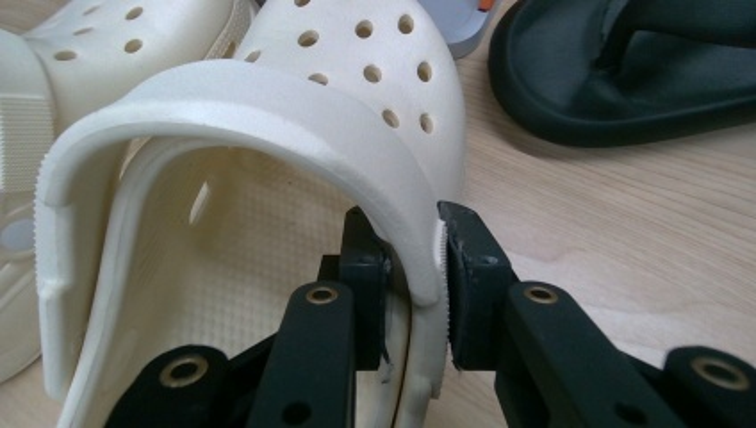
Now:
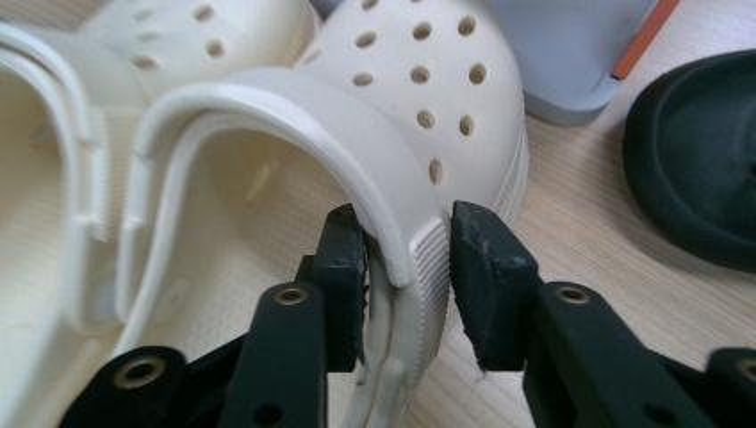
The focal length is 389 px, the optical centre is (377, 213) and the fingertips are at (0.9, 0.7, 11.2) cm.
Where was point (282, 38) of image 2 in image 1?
[206, 34]
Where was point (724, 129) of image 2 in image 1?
[568, 35]
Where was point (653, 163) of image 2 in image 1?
[509, 74]
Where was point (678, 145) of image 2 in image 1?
[530, 56]
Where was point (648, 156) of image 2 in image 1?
[504, 68]
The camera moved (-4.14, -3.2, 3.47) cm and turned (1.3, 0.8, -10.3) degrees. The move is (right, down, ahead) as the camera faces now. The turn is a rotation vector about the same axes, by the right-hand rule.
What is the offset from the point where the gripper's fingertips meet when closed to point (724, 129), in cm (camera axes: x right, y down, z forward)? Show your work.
In image 1: (568, 35)
Lens distortion: small
With the camera's turn undone = (568, 35) rotated by (-1.3, -0.8, 10.3) degrees = (587, 83)
Disparity in x = 587 - 724 = -137 px
Pixels from centre = 587 - 377 = 210 px
Depth = (focal length * move right - pixels from centre * move ahead) / disparity = (389 * (-4.14) - 210 * 3.47) / (-137) = (-1610.46 - 728.7) / (-137) = -2339.16 / (-137) = 17.1 cm
Right of the camera = (x - centre x) * depth / focal length = (724 - 377) * 17.1 / 389 = 15.3 cm
Down from the camera = (y - centre y) * depth / focal length = (129 - 213) * 17.1 / 389 = -3.7 cm
Offset = (right, down, depth) - fingertips = (15.3, -3.7, 17.1) - (0.9, 0.7, 11.2) = (14.4, -4.4, 5.9) cm
Between the fingers? no
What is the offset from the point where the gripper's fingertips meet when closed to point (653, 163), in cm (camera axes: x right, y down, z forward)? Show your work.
In image 1: (509, 74)
Lens distortion: small
With the camera's turn undone = (509, 74) rotated by (-1.3, -0.8, 10.3) degrees = (524, 109)
Disparity in x = 524 - 653 = -129 px
Pixels from centre = 524 - 377 = 147 px
Depth = (focal length * move right - pixels from centre * move ahead) / disparity = (389 * (-4.14) - 147 * 3.47) / (-129) = (-1610.46 - 510.09) / (-129) = -2120.55 / (-129) = 16.4 cm
Right of the camera: about 11.8 cm
Down from the camera: about -2.1 cm
Offset = (right, down, depth) - fingertips = (11.8, -2.1, 16.4) - (0.9, 0.7, 11.2) = (10.9, -2.8, 5.2) cm
Between the fingers? no
